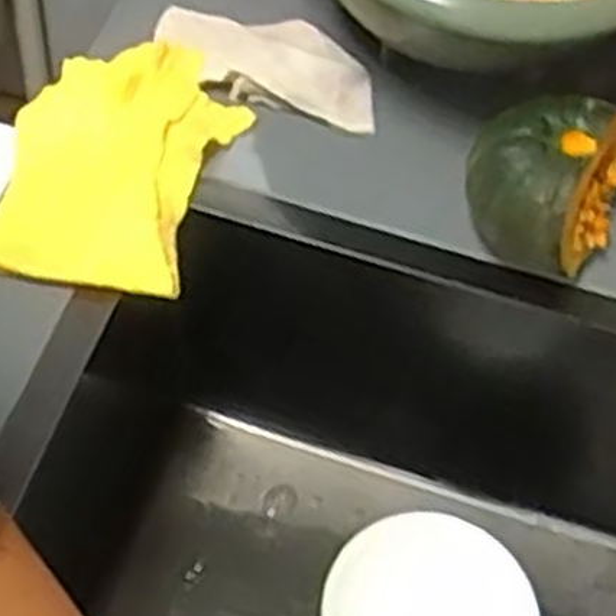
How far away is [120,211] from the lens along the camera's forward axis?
61.5cm

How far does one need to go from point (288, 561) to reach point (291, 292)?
0.18m

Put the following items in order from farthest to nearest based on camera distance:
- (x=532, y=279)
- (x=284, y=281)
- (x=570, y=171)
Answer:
(x=284, y=281)
(x=532, y=279)
(x=570, y=171)

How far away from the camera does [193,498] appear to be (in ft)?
2.49

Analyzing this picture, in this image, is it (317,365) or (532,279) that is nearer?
(532,279)

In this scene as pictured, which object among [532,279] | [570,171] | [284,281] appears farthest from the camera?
[284,281]

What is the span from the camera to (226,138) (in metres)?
0.65

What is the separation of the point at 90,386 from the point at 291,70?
0.28 meters

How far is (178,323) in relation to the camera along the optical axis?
0.76m

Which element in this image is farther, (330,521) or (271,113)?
(330,521)

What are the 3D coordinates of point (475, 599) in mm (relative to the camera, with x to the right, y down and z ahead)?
(98, 171, 663)

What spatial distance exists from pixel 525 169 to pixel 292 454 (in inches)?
11.43

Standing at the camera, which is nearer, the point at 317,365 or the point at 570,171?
the point at 570,171

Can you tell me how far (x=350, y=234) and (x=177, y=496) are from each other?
0.793ft

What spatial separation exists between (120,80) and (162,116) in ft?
0.12

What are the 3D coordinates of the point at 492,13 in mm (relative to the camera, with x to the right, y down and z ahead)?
(95, -152, 562)

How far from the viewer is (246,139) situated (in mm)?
655

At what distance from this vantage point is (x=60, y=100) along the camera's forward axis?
65.1 cm

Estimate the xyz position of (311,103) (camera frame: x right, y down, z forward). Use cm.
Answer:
(0.2, -12.4, 66.3)

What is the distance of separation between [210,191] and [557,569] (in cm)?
34.7

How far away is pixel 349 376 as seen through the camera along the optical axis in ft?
2.46

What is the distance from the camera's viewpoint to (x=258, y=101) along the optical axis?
2.185 feet

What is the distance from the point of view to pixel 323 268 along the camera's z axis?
0.71 metres
